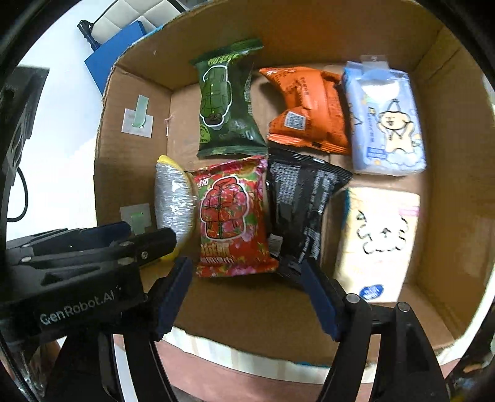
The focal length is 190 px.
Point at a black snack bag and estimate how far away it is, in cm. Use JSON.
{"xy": [301, 183], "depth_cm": 15.1}
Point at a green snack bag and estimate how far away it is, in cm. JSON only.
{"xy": [227, 124], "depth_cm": 15.8}
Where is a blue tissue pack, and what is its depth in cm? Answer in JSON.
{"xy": [387, 140], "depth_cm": 11.6}
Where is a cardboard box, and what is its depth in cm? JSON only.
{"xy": [256, 314], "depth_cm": 13.4}
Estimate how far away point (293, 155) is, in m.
0.156
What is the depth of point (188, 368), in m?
0.278
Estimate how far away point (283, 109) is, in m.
0.173
